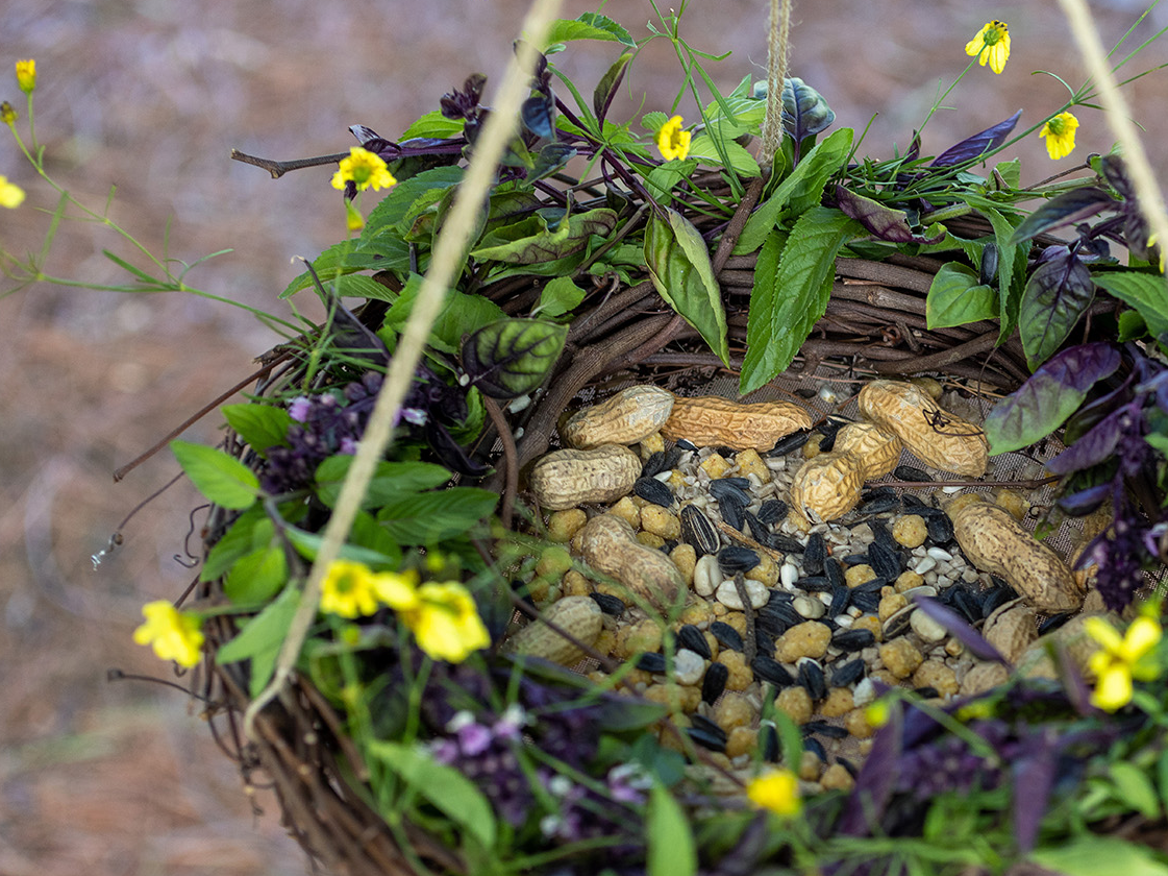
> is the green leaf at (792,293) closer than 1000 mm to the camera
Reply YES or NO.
YES
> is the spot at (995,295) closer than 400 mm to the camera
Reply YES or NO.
NO
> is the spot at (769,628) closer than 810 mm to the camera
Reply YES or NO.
YES
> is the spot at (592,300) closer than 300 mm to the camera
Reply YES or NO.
NO
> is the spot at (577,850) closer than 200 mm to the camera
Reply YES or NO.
NO
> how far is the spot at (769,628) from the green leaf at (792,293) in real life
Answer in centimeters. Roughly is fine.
11 cm
